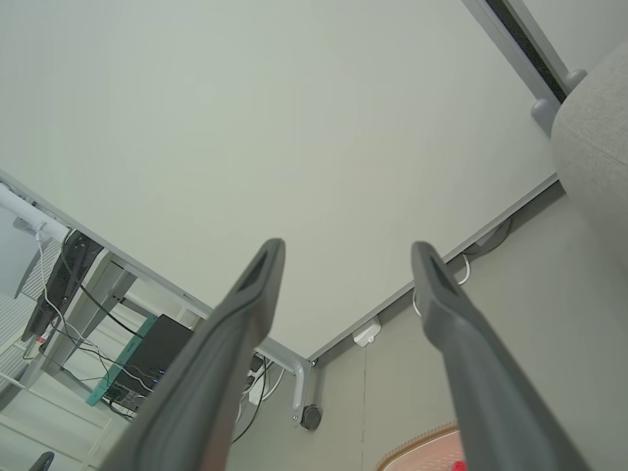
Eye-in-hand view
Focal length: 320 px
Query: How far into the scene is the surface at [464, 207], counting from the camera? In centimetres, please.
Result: Close to 71.9 centimetres.
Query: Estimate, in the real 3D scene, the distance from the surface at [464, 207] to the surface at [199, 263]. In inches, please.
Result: Around 27.6 inches.
